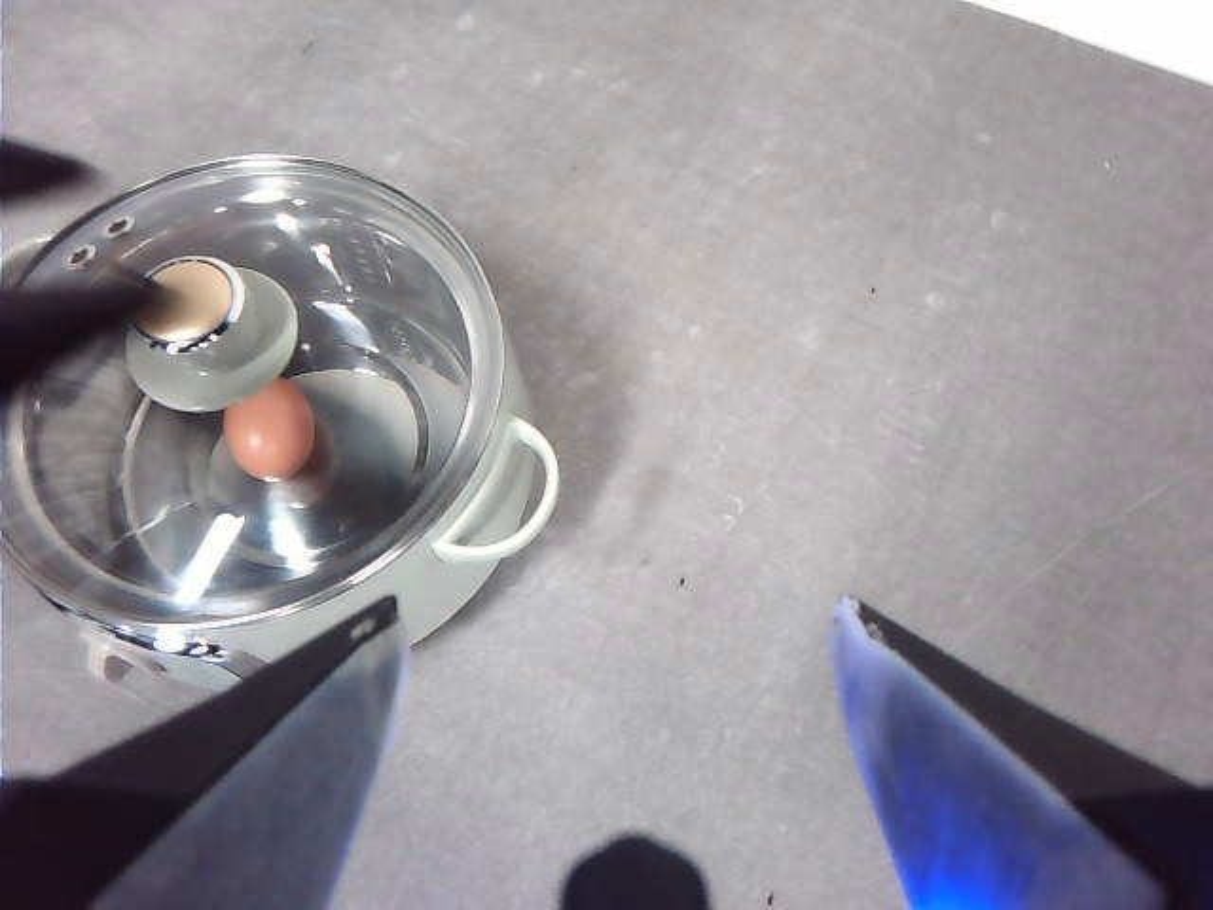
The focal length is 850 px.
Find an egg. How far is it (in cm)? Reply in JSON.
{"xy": [271, 427], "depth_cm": 42.6}
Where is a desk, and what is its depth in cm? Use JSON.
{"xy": [851, 287], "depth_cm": 56.5}
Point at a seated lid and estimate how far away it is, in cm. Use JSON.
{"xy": [380, 380], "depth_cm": 50.9}
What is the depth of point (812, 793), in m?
0.445
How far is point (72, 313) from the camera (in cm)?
29.4
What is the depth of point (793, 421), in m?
0.528
